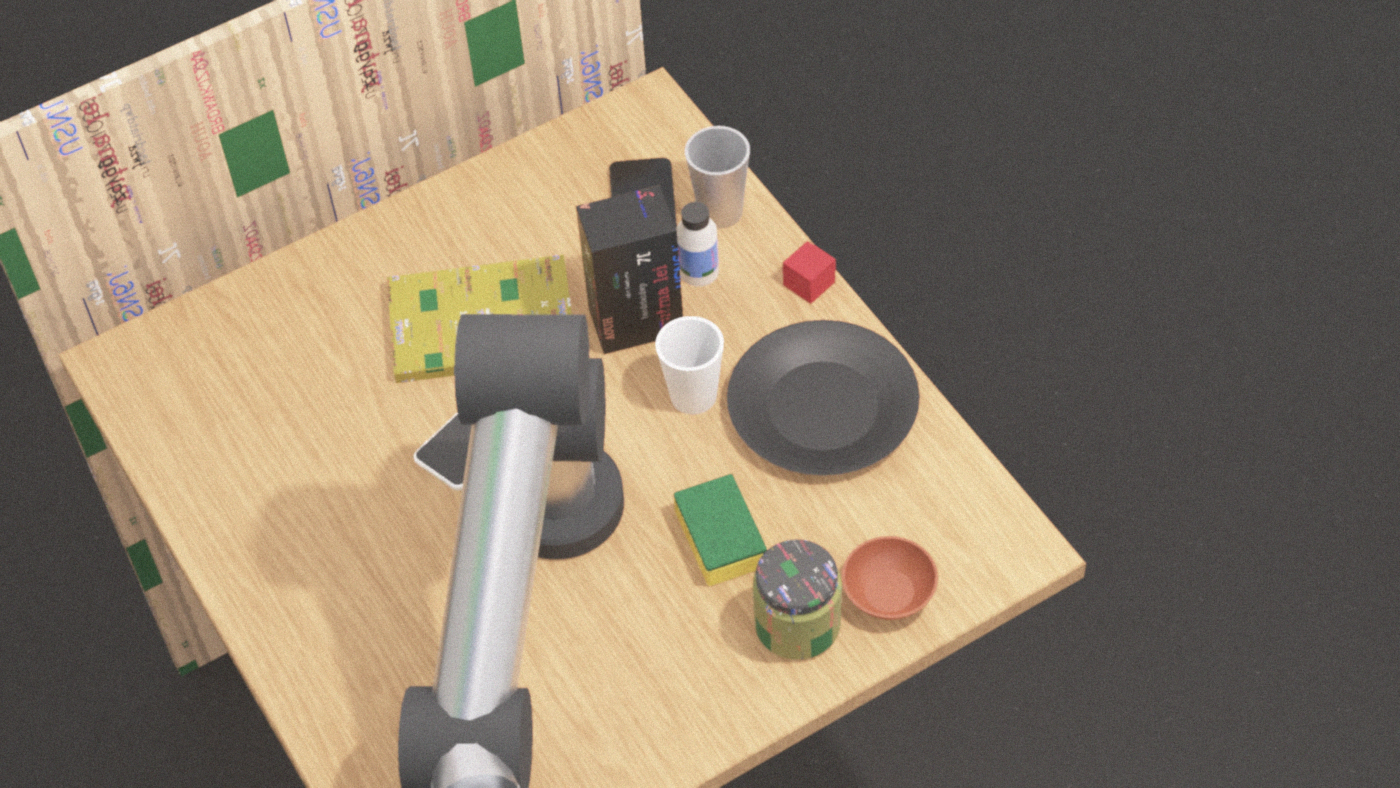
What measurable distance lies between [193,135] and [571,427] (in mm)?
608

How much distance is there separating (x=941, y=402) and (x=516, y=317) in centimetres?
56.6

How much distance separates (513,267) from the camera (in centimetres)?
266.1

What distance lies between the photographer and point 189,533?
2493 millimetres

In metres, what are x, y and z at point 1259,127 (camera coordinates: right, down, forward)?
(0.879, -0.419, 3.816)

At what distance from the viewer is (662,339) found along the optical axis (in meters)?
2.51

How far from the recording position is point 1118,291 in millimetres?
3635

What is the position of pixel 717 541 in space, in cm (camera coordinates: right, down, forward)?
(1.7, 14.7, 241.9)

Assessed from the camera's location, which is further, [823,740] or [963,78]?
[963,78]

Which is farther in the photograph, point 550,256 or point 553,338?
point 550,256

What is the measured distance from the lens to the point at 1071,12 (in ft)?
13.06

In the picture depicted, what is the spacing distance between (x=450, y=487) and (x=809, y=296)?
0.44 m

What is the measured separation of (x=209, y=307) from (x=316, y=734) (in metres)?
0.56

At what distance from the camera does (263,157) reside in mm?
2695

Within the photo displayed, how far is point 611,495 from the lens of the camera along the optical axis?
8.059 ft

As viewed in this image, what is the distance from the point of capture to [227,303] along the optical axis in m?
2.67

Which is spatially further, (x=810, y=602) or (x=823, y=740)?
(x=823, y=740)

